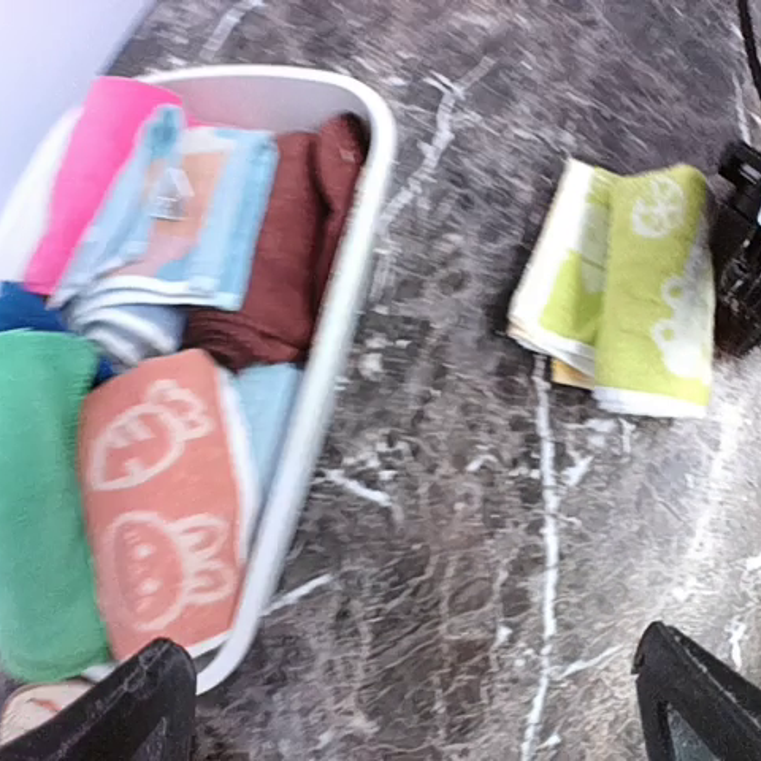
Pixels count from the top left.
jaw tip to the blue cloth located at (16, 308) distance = 27.1 cm
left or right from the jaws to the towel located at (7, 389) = left
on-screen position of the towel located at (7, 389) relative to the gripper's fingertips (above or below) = above
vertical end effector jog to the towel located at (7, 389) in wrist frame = up by 0.7 cm
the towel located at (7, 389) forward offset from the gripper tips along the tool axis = 10.9 cm
